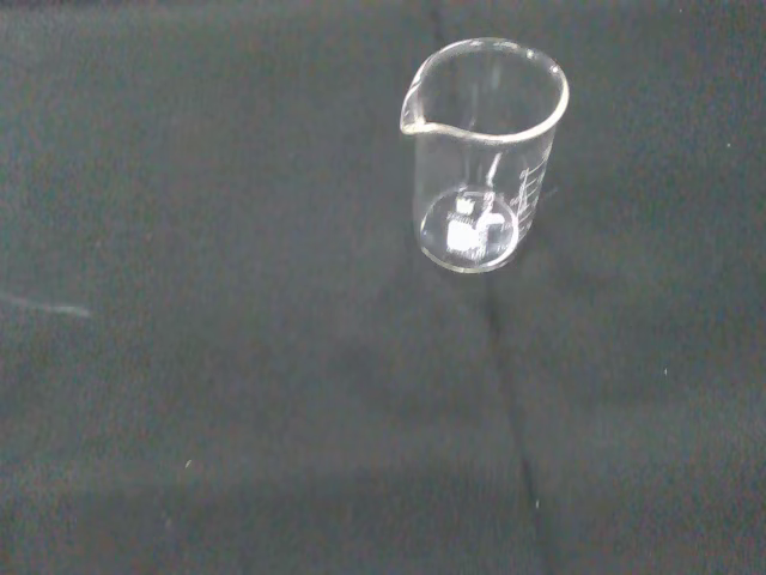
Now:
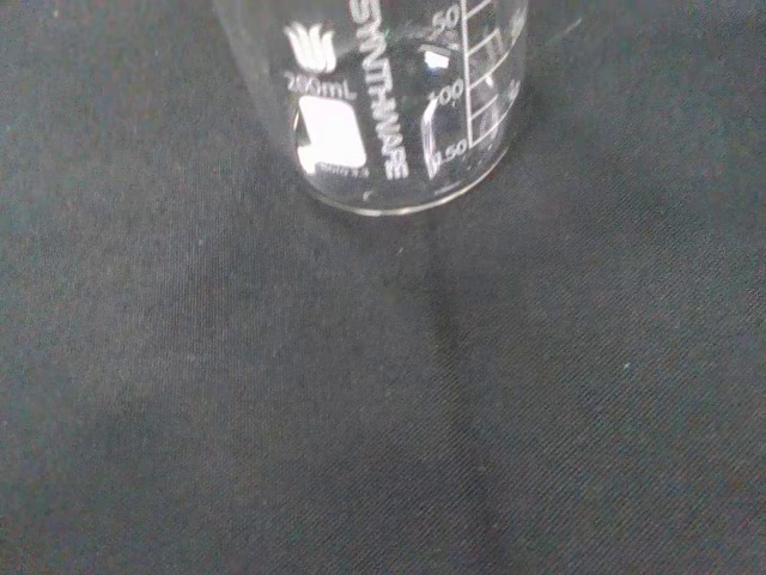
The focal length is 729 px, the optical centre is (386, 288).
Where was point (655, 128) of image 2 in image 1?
[587, 245]
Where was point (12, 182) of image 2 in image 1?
[283, 242]
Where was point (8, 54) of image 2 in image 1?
[268, 175]
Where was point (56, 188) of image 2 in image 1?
[307, 247]
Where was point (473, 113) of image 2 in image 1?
[514, 234]
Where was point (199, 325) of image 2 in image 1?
[385, 314]
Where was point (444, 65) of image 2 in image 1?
[506, 216]
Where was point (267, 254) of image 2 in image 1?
[413, 286]
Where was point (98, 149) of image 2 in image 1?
[325, 230]
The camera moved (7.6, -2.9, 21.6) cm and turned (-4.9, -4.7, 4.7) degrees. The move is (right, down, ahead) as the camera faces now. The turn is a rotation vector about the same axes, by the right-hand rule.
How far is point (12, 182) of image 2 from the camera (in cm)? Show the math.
Match in image 1: (283, 242)
Lens distortion: small
With the camera's turn undone = (283, 242) rotated by (4.9, 4.7, -4.7) degrees = (337, 186)
Disparity in x = 337 - 12 = 325 px
Pixels from centre = 337 - 386 = -49 px
Depth = (focal length * move right - pixels from centre * move ahead) / disparity = (729 * 7.6 - (-49) * 21.6) / 325 = (5540.4 - (-1058.4)) / 325 = 6598.8 / 325 = 20.3 cm
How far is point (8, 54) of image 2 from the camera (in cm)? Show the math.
Match in image 1: (268, 175)
Lens distortion: small
With the camera's turn undone = (268, 175) rotated by (4.9, 4.7, -4.7) degrees = (316, 119)
Disparity in x = 316 - 8 = 308 px
Pixels from centre = 316 - 386 = -70 px
Depth = (focal length * move right - pixels from centre * move ahead) / disparity = (729 * 7.6 - (-70) * 21.6) / 308 = (5540.4 - (-1512)) / 308 = 7052.4 / 308 = 22.9 cm
